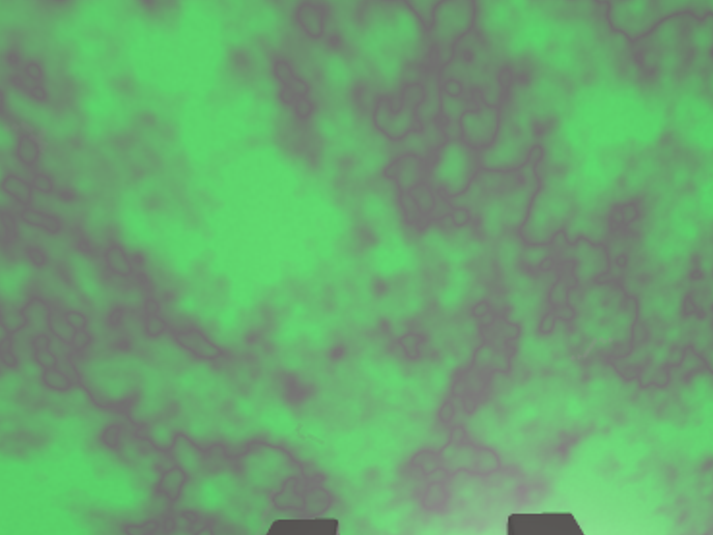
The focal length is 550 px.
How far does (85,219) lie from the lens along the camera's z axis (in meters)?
0.071

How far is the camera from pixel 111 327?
2.82 inches

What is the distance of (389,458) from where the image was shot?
0.074 meters

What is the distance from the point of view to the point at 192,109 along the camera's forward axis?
70mm

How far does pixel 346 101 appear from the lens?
0.230ft

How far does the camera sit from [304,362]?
73mm

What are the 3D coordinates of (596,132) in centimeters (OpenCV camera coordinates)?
(3.1, -1.7, 7.1)

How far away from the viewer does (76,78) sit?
69 mm

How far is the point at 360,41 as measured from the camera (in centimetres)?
7.0

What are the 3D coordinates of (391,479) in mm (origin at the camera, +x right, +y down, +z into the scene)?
(5, 30, 74)

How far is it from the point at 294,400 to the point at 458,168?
0.120ft

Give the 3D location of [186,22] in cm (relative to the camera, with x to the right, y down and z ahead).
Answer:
(-1.8, -2.6, 6.9)

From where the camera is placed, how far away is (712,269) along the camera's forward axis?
0.073 metres
